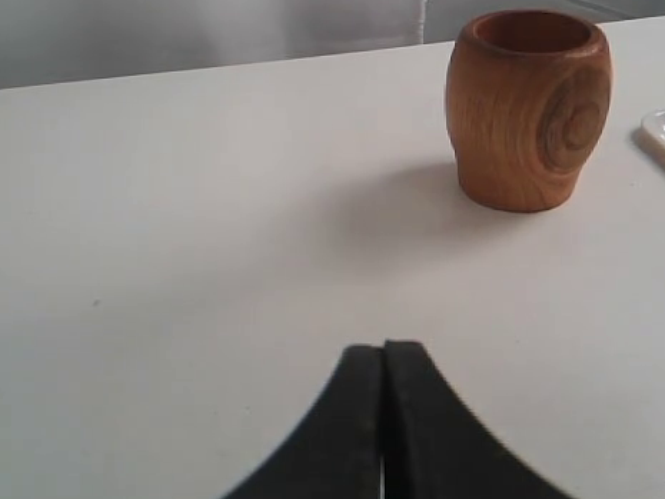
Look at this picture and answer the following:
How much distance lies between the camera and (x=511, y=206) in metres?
0.416

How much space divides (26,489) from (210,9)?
438 mm

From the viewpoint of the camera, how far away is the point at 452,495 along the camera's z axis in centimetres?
7.1

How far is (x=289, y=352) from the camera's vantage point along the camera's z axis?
0.369 metres

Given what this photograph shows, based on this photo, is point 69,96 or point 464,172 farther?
point 69,96

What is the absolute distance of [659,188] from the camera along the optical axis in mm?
423

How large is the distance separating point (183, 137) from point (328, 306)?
0.739 feet

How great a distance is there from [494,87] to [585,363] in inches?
5.80

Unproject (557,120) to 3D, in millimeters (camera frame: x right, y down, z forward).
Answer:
(118, -68, 363)

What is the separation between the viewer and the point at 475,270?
386 millimetres

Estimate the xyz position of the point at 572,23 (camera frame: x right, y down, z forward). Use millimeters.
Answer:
(131, -123, 375)

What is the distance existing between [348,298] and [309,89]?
10.10 inches

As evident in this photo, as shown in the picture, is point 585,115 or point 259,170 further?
point 259,170

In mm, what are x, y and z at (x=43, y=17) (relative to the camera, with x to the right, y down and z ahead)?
(-254, -205, 640)

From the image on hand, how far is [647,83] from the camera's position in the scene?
0.533 m

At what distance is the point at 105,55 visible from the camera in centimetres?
66.5

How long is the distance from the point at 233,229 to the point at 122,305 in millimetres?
80

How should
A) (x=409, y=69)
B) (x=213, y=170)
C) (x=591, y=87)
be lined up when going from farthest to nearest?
(x=409, y=69) → (x=213, y=170) → (x=591, y=87)

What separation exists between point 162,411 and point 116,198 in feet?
0.623

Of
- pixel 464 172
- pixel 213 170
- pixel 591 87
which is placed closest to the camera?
pixel 591 87

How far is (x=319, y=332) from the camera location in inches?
14.70

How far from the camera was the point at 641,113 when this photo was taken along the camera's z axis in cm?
49.4

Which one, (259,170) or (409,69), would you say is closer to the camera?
(259,170)
